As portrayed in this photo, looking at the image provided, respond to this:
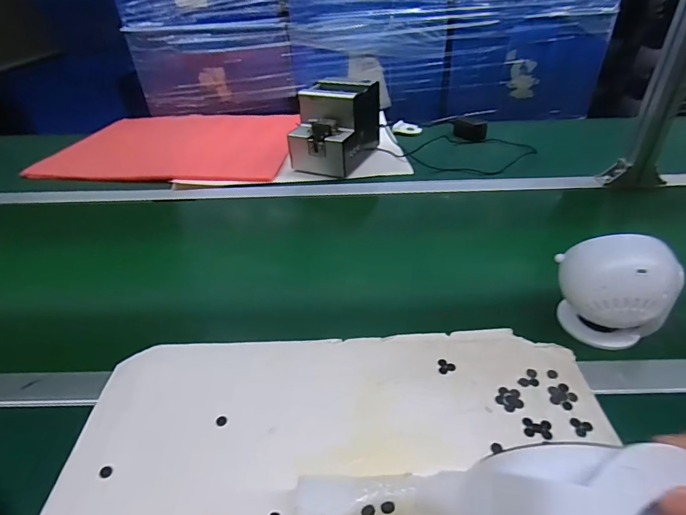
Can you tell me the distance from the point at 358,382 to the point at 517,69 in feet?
3.398

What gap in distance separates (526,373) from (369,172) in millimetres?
532

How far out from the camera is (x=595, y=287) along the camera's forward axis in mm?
433

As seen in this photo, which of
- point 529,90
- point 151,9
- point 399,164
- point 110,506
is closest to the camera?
point 110,506

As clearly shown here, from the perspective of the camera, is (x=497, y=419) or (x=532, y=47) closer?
(x=497, y=419)

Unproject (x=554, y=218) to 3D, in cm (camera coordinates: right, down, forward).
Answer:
(61.9, -11.4, 121.6)

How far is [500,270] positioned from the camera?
127.3cm

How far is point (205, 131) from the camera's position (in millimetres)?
1114

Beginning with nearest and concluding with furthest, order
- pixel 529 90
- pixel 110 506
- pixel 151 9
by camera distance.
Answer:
pixel 110 506, pixel 151 9, pixel 529 90

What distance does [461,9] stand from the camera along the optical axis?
1.043 metres

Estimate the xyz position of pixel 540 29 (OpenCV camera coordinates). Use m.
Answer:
(0.506, -0.584, 1.071)

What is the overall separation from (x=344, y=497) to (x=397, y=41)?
1068 millimetres

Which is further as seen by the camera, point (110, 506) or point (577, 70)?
point (577, 70)

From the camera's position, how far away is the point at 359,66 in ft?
3.678

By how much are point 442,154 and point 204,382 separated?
66.6 centimetres

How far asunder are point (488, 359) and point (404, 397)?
106mm

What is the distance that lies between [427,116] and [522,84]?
262mm

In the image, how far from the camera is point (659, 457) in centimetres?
17.5

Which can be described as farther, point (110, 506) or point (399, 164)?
point (399, 164)

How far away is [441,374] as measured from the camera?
17.28 inches

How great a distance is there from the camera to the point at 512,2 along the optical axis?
103.0 centimetres

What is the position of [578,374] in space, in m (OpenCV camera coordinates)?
(0.244, 0.122, 0.430)

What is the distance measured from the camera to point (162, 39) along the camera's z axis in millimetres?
1072
